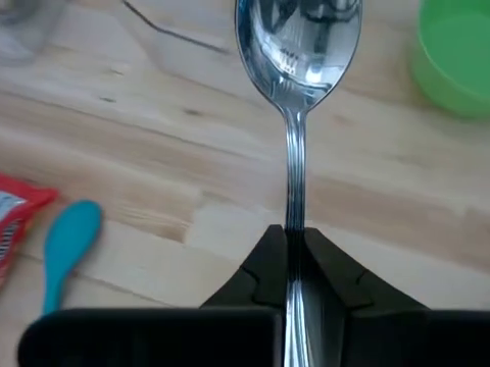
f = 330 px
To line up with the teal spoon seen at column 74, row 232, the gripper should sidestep left.
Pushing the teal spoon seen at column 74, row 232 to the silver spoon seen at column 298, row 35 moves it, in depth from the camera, closer
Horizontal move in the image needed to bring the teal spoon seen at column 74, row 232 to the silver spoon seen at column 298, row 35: right.
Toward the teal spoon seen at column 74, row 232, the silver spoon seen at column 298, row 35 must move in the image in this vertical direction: down.
